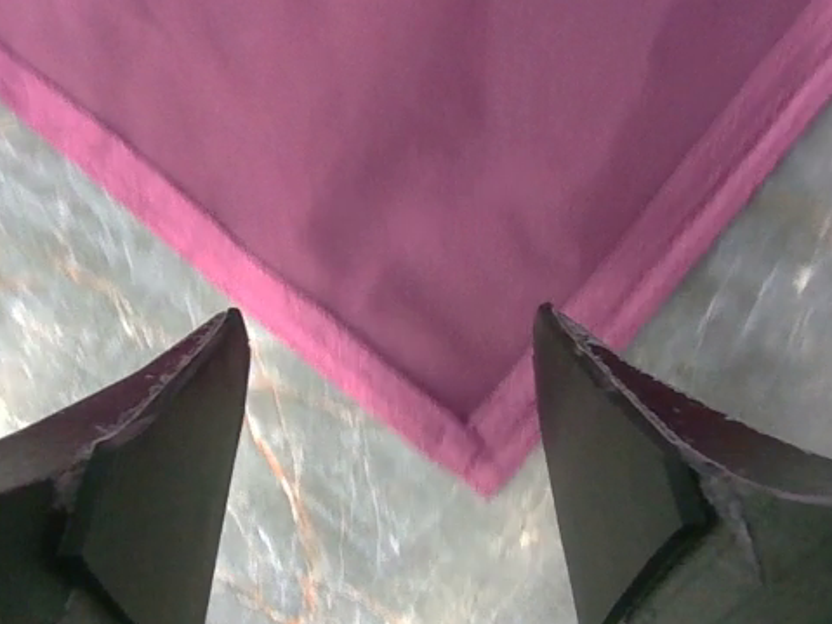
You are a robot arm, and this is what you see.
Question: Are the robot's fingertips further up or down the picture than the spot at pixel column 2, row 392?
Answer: up

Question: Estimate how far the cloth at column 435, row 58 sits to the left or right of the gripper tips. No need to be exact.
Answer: right by 1 centimetre

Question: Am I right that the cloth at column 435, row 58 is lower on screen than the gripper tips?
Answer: no

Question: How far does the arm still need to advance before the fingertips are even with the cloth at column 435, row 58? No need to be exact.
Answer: 6 centimetres

